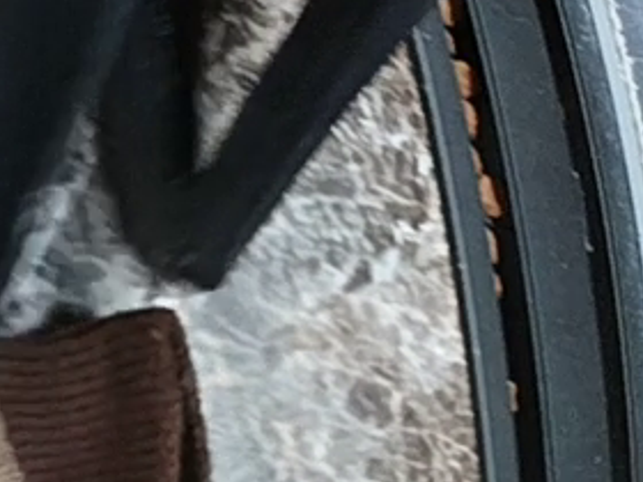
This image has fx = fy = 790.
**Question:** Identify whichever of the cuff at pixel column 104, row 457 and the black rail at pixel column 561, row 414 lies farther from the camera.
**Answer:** the black rail

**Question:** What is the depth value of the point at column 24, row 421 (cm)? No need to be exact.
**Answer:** 10 cm

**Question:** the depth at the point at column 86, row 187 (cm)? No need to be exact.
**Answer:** 11 cm

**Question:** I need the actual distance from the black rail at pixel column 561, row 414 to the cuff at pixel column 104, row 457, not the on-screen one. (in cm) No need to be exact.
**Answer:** 10 cm

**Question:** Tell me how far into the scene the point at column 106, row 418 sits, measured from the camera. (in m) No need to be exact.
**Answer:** 0.10 m

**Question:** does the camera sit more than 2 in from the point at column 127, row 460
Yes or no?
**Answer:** yes

